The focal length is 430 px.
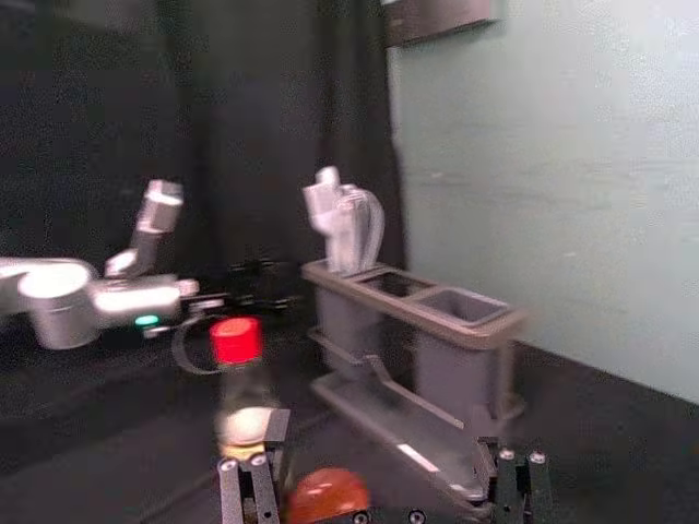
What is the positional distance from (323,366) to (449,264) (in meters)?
0.618

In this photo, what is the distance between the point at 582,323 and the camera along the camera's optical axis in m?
0.874

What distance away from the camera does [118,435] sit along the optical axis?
47.5 centimetres

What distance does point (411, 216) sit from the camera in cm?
116.9

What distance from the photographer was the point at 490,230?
982mm

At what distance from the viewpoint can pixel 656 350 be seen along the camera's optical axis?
77.7cm

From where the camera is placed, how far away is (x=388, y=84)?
105.4cm

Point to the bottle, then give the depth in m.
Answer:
(243, 405), 0.325 m

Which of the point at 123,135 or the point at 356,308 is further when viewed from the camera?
the point at 123,135

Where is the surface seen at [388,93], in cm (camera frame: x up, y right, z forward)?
(41.9, 9.7, 105.7)

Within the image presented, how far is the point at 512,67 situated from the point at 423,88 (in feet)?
0.770

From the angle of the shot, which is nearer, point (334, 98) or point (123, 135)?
point (123, 135)

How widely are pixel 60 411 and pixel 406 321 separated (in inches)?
18.07

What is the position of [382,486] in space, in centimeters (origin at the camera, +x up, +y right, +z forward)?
(-19.9, 3.0, 38.1)

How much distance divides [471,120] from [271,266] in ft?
1.948

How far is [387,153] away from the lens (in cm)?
109.9

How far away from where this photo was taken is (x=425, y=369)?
1.180ft

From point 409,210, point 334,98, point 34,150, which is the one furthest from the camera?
point 409,210
